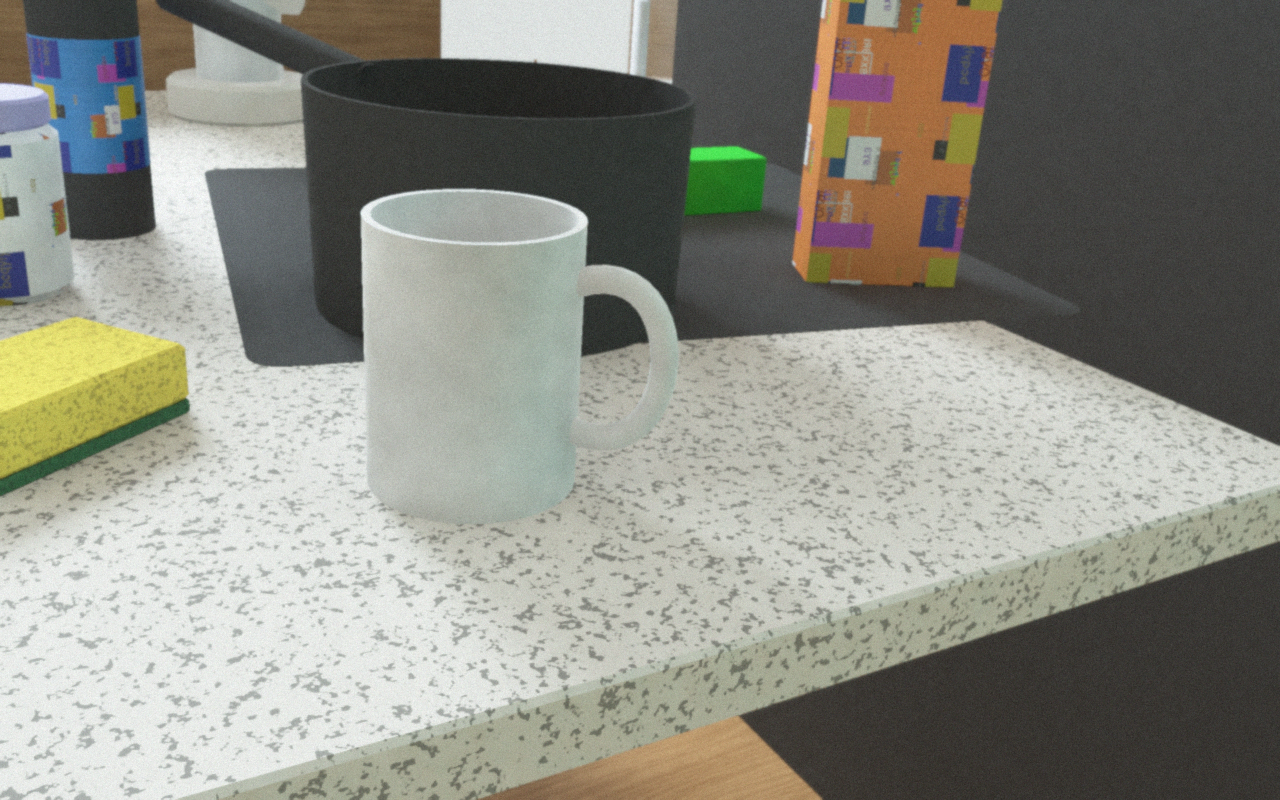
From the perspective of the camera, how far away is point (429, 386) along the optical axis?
413 mm

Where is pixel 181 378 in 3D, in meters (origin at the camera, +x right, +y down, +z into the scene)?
(-0.186, -0.009, 0.495)

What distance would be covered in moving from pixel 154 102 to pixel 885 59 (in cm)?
76.4

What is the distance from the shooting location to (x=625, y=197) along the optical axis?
0.575 metres

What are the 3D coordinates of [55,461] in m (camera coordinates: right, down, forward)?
(-0.213, 0.022, 0.445)

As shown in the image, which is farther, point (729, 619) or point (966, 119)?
point (966, 119)

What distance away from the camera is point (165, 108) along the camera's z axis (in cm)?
113.2

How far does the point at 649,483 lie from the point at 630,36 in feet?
6.140

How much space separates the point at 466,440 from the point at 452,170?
0.173 meters

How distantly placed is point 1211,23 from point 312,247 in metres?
0.679

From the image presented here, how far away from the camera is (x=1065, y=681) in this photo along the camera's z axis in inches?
43.72

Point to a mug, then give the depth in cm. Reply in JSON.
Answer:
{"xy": [488, 353], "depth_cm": 40.8}

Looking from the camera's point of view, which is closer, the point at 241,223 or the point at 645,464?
the point at 645,464

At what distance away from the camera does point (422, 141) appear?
542mm

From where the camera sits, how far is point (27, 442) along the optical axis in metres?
0.432

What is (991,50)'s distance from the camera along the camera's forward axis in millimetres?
694

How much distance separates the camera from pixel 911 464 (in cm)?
50.4

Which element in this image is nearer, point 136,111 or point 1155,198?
point 136,111
